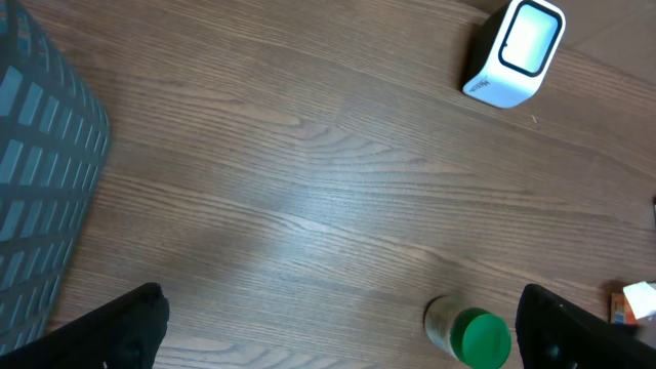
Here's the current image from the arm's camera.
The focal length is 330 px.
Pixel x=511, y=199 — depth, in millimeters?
498 mm
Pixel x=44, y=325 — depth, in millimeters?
326 mm
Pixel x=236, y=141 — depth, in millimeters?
407 mm
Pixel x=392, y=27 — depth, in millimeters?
472 mm
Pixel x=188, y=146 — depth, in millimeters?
394 mm
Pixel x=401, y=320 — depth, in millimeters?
441 mm
